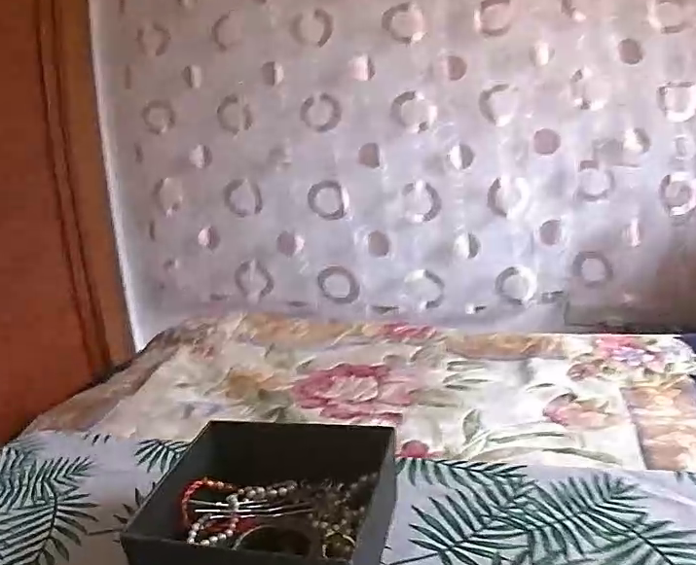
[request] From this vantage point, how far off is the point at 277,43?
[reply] 2.07 m
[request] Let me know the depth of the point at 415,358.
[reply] 1.36 m
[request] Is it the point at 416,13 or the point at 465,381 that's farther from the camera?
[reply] the point at 416,13
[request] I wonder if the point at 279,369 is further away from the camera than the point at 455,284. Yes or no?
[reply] no
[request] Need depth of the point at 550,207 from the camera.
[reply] 2.02 m
